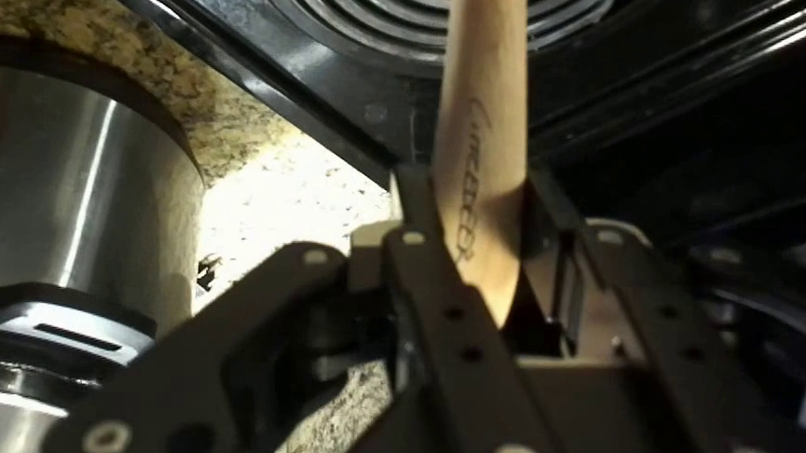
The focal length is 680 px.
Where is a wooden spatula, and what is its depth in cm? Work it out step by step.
Position in the image: (480, 146)
Edge pixels: (445, 63), (526, 67)
Size in the image = sqrt((526 - 445)**2 + (67 - 63)**2) = 81 px
Real size ~ 1.9 cm
Distance from the camera = focal length * real size / size in the image = 680 * 1.9 / 81 = 16.0 cm
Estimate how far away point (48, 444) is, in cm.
7.9
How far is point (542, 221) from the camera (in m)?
0.149
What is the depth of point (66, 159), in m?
0.364
